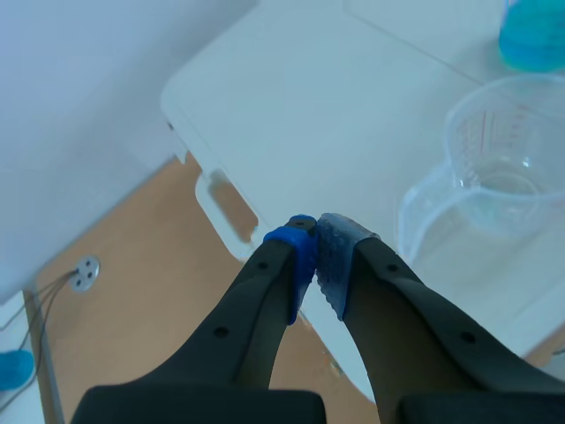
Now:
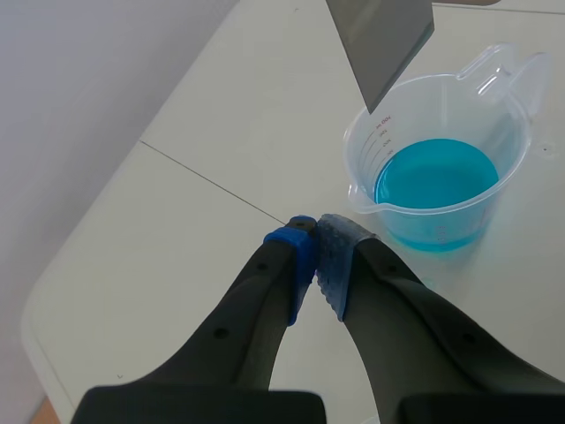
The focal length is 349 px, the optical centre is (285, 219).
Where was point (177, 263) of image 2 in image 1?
[308, 65]
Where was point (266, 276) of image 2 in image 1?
on the gripper
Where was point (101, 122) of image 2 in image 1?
out of view
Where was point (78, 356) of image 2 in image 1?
[207, 117]
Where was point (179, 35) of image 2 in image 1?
out of view
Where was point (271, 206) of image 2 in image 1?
[400, 34]
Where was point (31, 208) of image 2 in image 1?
[169, 21]
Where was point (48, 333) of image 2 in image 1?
[181, 102]
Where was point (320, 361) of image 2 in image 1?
[419, 129]
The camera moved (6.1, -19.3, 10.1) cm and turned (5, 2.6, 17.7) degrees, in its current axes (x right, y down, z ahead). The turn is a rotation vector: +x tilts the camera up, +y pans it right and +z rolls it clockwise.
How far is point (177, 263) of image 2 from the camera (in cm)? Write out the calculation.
In image 1: (308, 65)
Lens distortion: small
Without the rotation = (308, 65) rotated by (-5, -2.6, -17.7) degrees = (250, 102)
Disparity in y = 102 − 263 = -161 px
Pixels from centre = 102 − 219 = -117 px
Depth = (focal length × move down − pixels from centre × move ahead) ÷ disparity = (349 × (-19.3) − (-117) × 10.1) ÷ (-161) = (-6735.7 − (-1181.7)) ÷ (-161) = -5554 ÷ (-161) = 34.5 cm
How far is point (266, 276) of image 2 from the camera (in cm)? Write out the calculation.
In image 1: it moves with the camera, so can't triangulate
Depth by eye ≈ 8.9 cm
